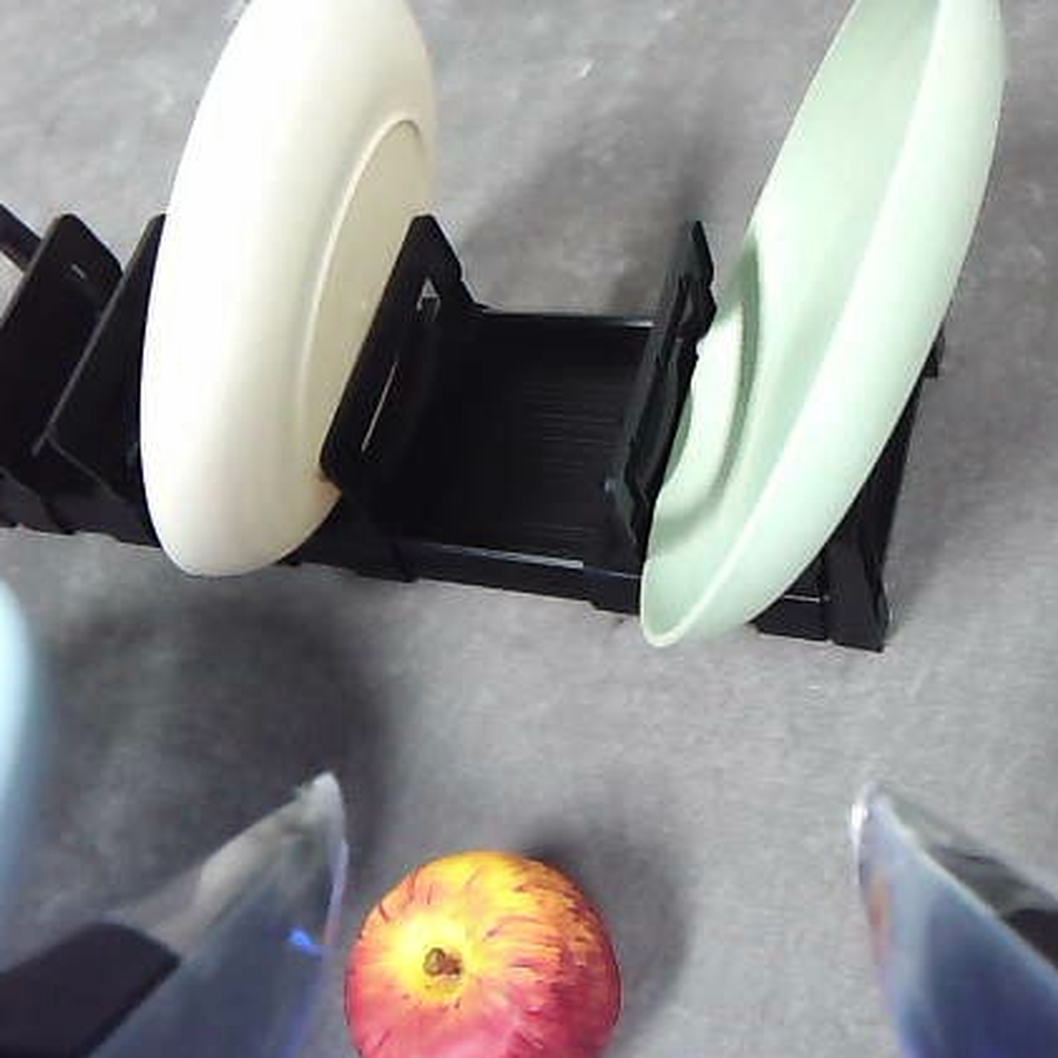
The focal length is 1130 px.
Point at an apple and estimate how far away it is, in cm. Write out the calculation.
Location: (481, 983)
Endpoints: (345, 986), (621, 986)
Size in pixels = 621 − 345 = 276 px
Physical size ≈ 7.6 cm
Depth = focal length × physical size / size in pixels = 1130 × 7.6 / 276 = 31.1 cm
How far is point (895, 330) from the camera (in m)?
0.224
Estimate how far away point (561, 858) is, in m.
0.366
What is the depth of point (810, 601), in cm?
35.0
